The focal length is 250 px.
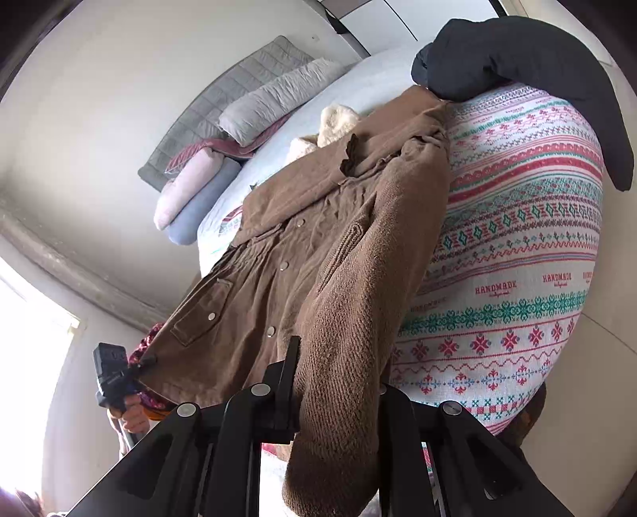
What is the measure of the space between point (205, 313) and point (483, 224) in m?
0.48

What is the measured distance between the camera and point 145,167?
145.1cm

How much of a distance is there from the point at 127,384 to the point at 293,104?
1677mm

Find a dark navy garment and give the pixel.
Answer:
[530,80]

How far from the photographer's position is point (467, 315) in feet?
0.65

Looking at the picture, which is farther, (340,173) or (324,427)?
(340,173)

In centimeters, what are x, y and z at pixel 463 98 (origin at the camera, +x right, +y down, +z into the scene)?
(28.4, -36.0, 32.7)

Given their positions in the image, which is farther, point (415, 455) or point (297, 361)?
point (297, 361)

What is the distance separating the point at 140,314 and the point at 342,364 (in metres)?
2.11

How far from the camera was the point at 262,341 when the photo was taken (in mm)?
374

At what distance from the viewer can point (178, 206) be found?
1.28m

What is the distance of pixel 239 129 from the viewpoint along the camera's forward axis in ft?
4.12

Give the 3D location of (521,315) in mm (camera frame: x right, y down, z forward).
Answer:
(176, 32, 160)

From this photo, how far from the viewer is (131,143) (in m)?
1.32

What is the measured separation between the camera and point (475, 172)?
0.834 ft

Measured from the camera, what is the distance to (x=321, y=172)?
0.47 meters

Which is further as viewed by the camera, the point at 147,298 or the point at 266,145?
the point at 147,298

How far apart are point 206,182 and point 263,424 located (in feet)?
5.03
